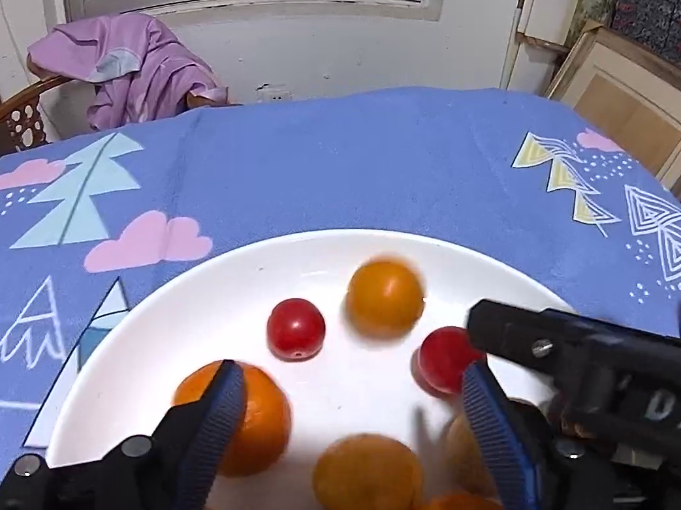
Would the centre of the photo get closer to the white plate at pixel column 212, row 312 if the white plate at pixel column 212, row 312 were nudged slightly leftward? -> no
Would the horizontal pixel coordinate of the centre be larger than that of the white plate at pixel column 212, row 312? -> yes
